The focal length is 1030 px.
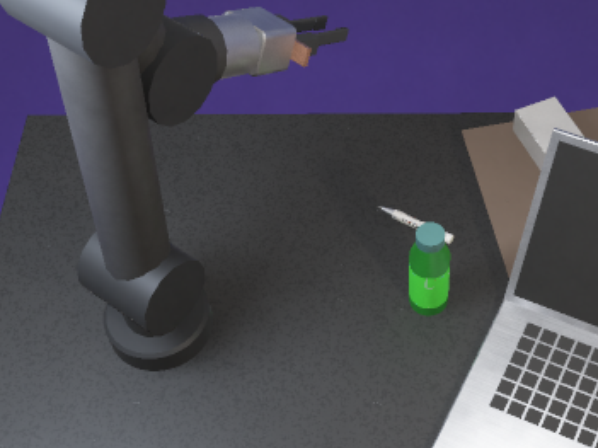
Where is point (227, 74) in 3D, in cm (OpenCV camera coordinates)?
(-6.7, -14.2, 100.2)

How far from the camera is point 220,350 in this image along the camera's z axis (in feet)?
3.706

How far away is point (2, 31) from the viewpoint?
254.1cm

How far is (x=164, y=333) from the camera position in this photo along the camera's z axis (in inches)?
41.98

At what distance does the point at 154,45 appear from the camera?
88.2cm

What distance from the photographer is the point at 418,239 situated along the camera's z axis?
41.09 inches

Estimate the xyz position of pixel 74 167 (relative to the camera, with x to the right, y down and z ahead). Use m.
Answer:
(-0.276, -0.068, 1.305)

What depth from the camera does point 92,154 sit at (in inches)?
35.48

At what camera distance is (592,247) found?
1051mm

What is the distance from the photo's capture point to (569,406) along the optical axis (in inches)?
40.84

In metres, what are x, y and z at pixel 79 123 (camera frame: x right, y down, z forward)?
(-0.181, -0.082, 0.879)

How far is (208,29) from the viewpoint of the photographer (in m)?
0.967
